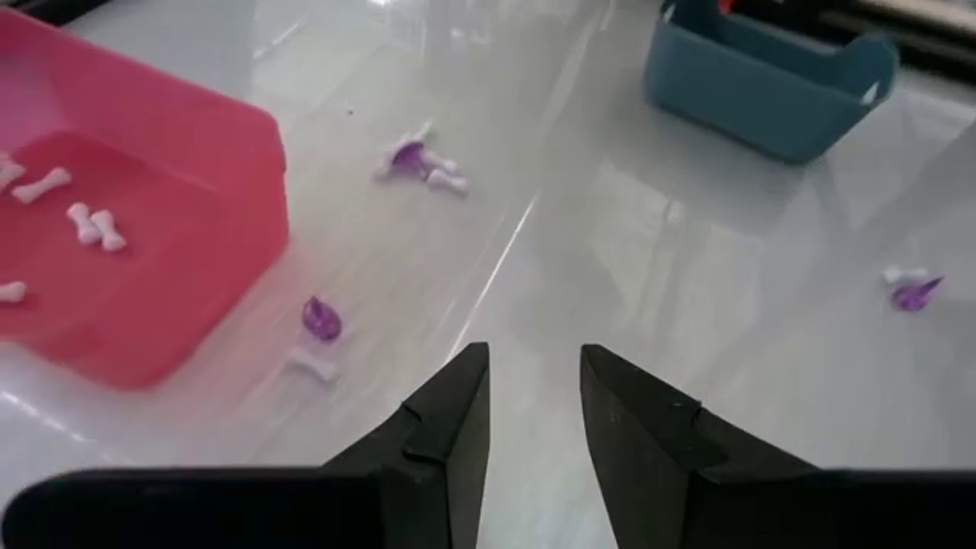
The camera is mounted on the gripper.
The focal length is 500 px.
Query: How far ahead of the fingertips, in the direction they point, is the white bone seen at (55, 180)? Give it in cm. Write numbers in words.
Result: Sixteen centimetres
Query: How far ahead of the fingertips, in the direction they point, is the pink bin seen at (168, 150)? Give it in cm. Write numbers in words.
Result: Seventeen centimetres
Query: How far ahead of the fingertips, in the direction they point, is the grey-blue bin seen at (784, 92)? Give it in cm. Write numbers in words.
Result: Twenty-three centimetres
Query: Across and up/down, how far is the pink bin seen at (168, 150) from where the TCP is pointing? Give it in cm. Write numbers in words.
Result: Left by eighteen centimetres and up by three centimetres
Query: From the jaws, how far left or right is the white bone seen at (55, 180)? Give it in cm. Write numbers in words.
Result: Left by twenty-four centimetres
